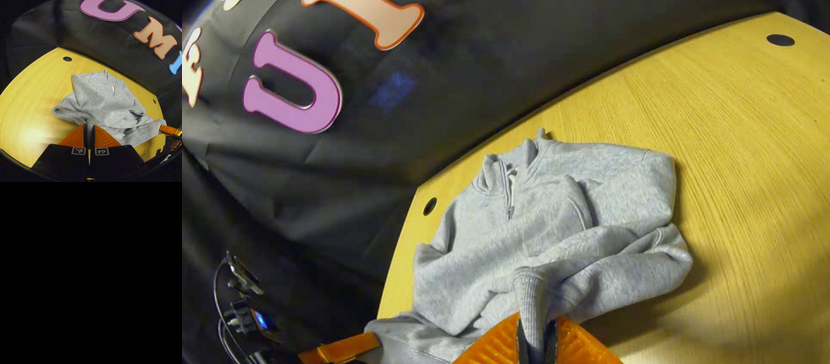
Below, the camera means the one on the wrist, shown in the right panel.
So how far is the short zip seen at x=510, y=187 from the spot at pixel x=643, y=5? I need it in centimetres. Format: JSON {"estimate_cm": 44.1}
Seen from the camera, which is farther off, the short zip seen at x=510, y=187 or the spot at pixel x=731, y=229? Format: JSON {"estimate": "short zip seen at x=510, y=187"}
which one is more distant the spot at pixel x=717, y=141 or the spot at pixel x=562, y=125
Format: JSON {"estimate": "spot at pixel x=562, y=125"}
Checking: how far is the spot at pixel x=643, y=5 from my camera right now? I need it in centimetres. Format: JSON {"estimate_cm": 33.3}
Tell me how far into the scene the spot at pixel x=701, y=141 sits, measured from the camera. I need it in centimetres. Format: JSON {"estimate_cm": 27.6}
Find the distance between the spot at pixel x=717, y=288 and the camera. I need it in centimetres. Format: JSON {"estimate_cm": 16.8}
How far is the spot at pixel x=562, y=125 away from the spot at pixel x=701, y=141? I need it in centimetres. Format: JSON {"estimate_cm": 27.1}
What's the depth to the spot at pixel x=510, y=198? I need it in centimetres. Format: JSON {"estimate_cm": 45.0}
